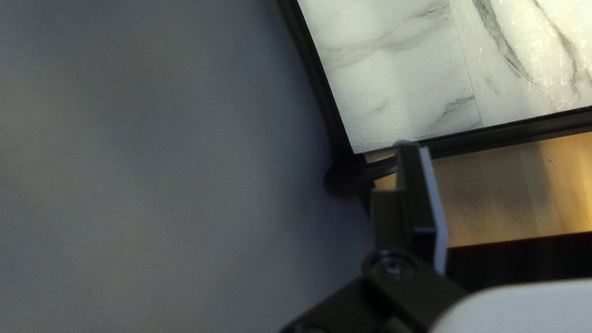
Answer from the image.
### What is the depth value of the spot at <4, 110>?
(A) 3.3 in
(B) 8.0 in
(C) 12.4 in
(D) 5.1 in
C

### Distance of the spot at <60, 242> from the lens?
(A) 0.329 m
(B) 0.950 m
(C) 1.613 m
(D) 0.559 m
A

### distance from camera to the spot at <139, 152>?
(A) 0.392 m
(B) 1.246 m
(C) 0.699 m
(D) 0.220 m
A

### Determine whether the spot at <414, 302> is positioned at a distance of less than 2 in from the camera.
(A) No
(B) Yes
A

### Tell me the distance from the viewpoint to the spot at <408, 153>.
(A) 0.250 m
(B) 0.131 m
B

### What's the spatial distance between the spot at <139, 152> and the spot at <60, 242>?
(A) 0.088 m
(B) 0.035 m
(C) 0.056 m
A

